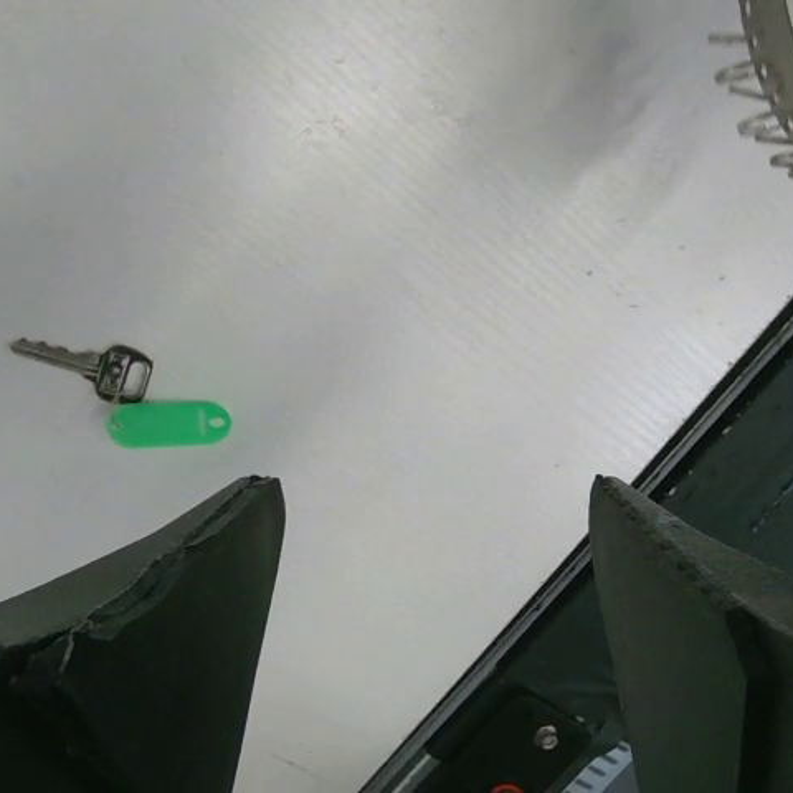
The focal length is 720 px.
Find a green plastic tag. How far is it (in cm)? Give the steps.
Location: (151, 425)
Edges: (109, 424), (230, 424)
Size in the image = 230 − 109 = 121 px
Real size ≈ 4.7 cm
Distance = focal length × real size ÷ size in the image = 720 × 4.7 ÷ 121 = 28.0 cm
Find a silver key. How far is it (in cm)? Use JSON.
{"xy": [108, 367], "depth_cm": 29.4}
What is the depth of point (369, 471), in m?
0.342
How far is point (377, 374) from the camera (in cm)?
32.7
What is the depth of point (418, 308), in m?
0.321
